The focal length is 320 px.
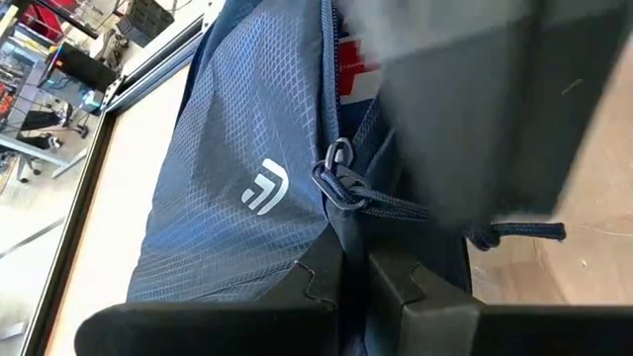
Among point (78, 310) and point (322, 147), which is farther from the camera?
point (78, 310)

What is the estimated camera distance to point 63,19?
3471 mm

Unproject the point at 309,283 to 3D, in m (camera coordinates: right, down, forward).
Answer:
(-0.002, 0.020, 0.064)

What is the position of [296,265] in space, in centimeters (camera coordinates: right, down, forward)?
(-0.5, 1.9, 7.2)

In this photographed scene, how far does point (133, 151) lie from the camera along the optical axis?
0.524 meters

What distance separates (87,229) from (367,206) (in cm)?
56.7

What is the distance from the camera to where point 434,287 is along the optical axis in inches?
2.50

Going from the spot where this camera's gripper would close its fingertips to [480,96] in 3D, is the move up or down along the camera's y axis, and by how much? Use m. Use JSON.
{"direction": "up", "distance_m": 0.035}

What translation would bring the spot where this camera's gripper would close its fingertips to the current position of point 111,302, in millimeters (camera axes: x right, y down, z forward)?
(-263, 128, 276)

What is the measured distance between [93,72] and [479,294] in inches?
165.69

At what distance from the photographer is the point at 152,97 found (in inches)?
22.49

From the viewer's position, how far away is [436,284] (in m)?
0.065

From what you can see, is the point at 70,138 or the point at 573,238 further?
the point at 70,138

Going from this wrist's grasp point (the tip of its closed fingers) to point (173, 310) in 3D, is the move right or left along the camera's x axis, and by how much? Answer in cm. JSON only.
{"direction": "left", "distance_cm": 2.5}

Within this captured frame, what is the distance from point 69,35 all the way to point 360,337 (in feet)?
15.522

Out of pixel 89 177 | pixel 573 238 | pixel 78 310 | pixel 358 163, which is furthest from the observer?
pixel 89 177

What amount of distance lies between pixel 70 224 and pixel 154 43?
0.387 m

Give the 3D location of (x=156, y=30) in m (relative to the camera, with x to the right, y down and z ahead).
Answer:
(-1.549, -1.441, 3.029)

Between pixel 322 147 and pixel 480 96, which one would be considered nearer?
pixel 480 96

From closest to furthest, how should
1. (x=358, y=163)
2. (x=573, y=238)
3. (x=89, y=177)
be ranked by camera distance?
(x=358, y=163) → (x=573, y=238) → (x=89, y=177)

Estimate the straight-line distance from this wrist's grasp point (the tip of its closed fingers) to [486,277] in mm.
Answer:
116

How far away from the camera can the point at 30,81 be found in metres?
3.128

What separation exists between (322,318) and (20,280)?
3.809 meters

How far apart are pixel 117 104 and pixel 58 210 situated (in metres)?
3.007

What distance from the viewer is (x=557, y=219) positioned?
0.173m

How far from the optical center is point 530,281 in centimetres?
16.9

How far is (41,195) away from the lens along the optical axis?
3.273 meters
